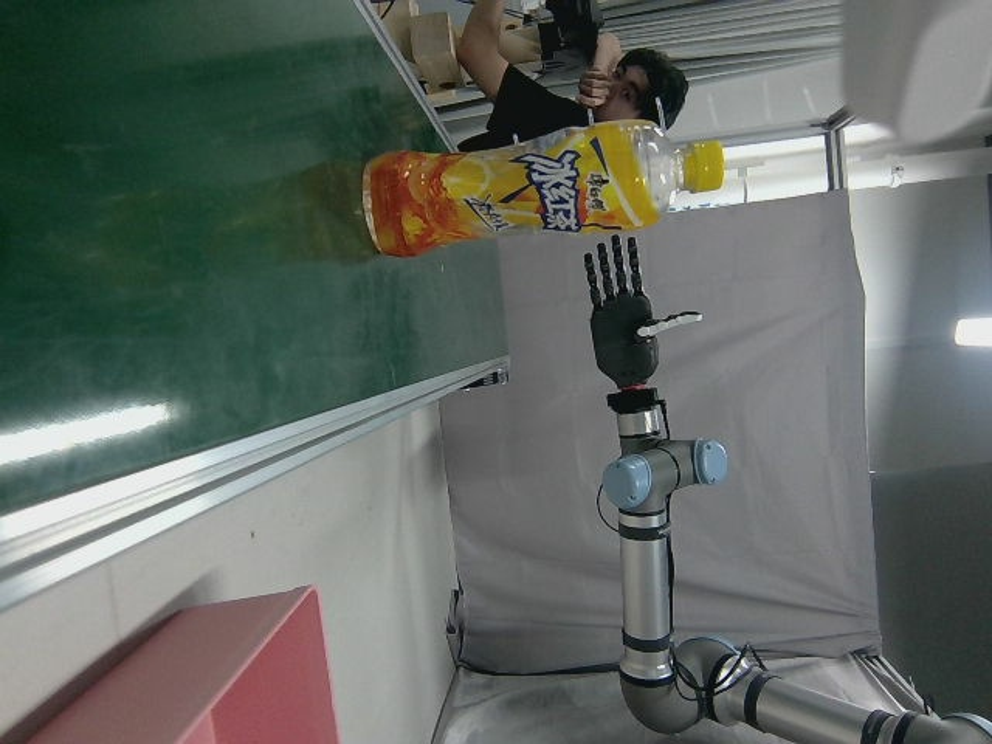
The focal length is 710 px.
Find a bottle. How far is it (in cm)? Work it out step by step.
Position in the image: (608, 177)
Opposite edges: (365, 207), (723, 162)
Size in pixels = sqrt((723 - 365)^2 + (207 - 162)^2) = 361 px
Real size: about 21.6 cm
Depth = focal length * real size / size in pixels = 710 * 21.6 / 361 = 42.5 cm
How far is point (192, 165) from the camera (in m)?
0.226
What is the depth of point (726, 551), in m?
1.576
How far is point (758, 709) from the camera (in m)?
1.121
